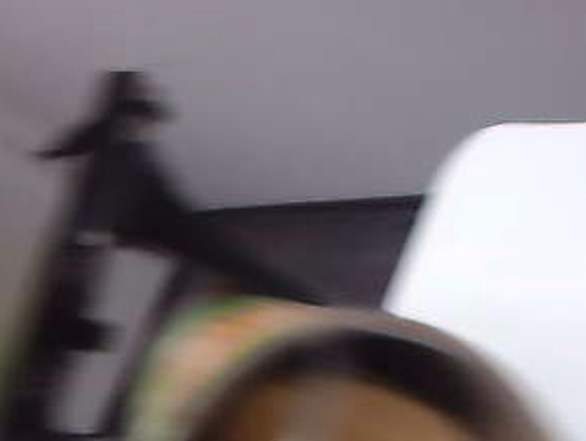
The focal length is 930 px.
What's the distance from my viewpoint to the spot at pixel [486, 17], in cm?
111.6
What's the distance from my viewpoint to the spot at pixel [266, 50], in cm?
143.1
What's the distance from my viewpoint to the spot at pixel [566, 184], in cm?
53.3
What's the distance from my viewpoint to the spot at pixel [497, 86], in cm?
125.3
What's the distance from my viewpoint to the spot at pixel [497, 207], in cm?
58.6
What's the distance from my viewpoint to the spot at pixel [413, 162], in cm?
159.9
